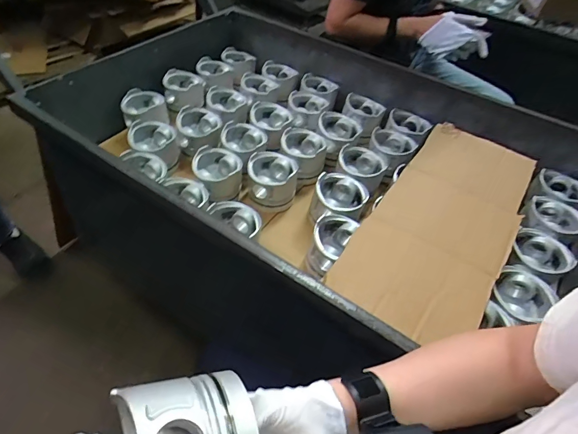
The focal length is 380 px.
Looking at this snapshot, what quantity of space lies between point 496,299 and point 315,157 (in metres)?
0.44

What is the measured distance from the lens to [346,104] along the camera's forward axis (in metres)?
1.04

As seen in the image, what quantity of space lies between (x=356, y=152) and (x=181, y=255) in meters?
0.47

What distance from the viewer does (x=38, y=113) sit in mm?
672

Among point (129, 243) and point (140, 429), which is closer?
point (140, 429)

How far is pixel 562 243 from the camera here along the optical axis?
784 millimetres

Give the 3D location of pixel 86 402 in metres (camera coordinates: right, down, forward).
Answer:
(-0.607, 0.556, 1.081)

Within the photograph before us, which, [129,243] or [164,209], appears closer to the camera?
[164,209]

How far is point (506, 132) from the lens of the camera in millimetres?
963

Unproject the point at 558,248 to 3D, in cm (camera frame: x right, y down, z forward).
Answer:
(50.5, 6.0, 77.2)

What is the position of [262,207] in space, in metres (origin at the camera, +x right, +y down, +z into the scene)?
(-0.060, -0.022, 0.819)

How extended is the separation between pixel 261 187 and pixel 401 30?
617 millimetres

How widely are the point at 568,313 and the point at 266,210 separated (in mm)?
556

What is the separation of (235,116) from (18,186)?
1443 mm

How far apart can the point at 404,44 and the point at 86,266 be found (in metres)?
1.26

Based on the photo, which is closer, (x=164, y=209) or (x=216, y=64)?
(x=164, y=209)

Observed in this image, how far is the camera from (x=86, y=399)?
42.75 inches

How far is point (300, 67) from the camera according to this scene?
117.9 cm

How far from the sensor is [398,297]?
644 mm

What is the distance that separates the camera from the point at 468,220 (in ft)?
2.50

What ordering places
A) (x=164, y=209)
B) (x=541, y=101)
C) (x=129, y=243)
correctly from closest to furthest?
(x=164, y=209) → (x=129, y=243) → (x=541, y=101)

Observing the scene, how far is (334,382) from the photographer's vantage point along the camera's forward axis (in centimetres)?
38.1

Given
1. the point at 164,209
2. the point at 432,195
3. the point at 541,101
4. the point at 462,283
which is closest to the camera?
the point at 164,209
